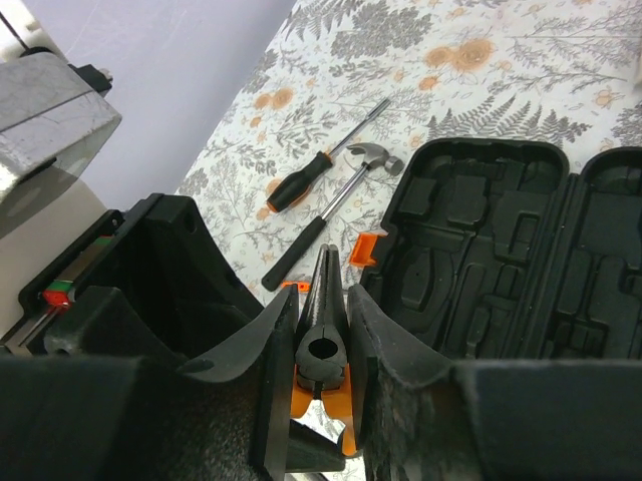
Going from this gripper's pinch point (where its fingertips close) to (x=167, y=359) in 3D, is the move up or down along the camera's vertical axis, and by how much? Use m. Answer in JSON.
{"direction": "down", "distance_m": 0.020}

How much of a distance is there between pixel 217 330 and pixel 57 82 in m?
0.11

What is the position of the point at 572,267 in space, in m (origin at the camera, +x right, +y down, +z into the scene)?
(0.190, 0.017, 0.299)

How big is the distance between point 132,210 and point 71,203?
0.94 inches

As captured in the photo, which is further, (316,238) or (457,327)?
(316,238)

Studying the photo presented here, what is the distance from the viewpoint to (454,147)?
38.8 centimetres

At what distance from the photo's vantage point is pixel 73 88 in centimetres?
10.0

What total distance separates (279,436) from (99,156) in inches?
25.09

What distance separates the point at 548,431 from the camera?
0.099ft

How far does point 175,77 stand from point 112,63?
9.5 centimetres

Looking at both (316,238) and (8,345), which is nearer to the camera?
(8,345)

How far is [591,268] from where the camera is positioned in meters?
0.29

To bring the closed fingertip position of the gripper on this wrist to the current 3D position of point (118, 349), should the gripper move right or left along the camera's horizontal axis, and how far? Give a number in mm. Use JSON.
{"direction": "left", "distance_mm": 59}

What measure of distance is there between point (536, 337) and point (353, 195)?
9.76 inches

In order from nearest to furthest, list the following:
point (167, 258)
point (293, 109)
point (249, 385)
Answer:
point (249, 385)
point (167, 258)
point (293, 109)

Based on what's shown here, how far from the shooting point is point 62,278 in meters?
0.12

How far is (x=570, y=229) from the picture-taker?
0.30 metres

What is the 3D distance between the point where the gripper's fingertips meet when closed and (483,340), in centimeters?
21.7

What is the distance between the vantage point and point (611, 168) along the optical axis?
1.048 ft

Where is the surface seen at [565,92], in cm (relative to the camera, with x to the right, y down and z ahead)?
(23.4, -14.8, 37.7)

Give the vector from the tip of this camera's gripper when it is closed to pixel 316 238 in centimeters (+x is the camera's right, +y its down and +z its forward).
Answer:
(-0.9, -2.6, 31.9)

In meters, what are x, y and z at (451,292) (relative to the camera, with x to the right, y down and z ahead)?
(0.116, 0.043, 0.356)

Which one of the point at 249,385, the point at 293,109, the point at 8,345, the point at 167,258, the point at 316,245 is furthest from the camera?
the point at 293,109

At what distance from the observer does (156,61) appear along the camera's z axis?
61.0 centimetres

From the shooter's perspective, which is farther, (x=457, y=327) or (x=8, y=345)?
(x=457, y=327)

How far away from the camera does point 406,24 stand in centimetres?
52.2

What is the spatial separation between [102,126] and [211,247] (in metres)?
0.07
